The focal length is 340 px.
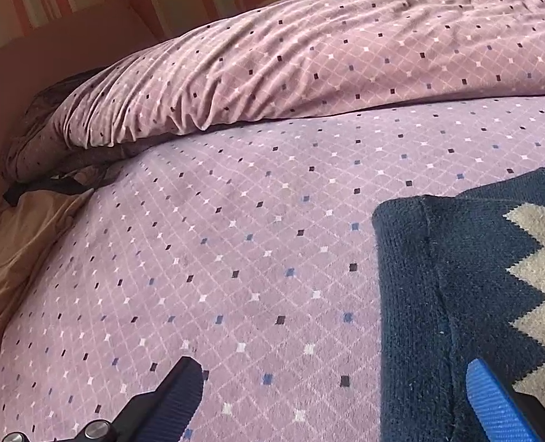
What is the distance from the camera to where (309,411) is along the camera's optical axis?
18.3 centimetres

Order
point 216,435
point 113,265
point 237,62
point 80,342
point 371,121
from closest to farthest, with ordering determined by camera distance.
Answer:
point 216,435, point 80,342, point 113,265, point 371,121, point 237,62

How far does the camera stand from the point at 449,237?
0.20 m

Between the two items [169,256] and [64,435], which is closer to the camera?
[64,435]

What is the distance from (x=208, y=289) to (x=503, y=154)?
1.068ft

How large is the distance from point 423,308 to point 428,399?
55 mm

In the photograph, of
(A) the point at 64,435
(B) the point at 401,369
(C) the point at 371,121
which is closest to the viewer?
(B) the point at 401,369

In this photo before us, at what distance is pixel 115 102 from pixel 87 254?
31.5 centimetres

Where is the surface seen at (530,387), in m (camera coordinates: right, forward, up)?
(0.122, 0.114, -0.078)

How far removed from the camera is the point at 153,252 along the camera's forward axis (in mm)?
385

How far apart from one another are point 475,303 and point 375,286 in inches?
3.35

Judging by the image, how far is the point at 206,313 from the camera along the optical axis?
0.28m

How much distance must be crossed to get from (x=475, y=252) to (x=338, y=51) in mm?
379

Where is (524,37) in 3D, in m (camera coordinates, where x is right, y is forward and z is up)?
(0.355, 0.355, 0.299)

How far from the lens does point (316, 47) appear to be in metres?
0.46

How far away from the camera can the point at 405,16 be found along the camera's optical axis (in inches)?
17.34

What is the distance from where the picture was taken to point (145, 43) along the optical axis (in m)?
1.34

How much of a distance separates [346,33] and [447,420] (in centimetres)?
50.5

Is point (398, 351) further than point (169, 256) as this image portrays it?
No

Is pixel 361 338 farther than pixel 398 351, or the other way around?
pixel 361 338

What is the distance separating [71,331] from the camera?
337 mm

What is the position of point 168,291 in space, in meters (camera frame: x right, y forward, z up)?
(-0.103, 0.320, -0.066)

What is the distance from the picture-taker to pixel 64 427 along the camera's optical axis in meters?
0.23
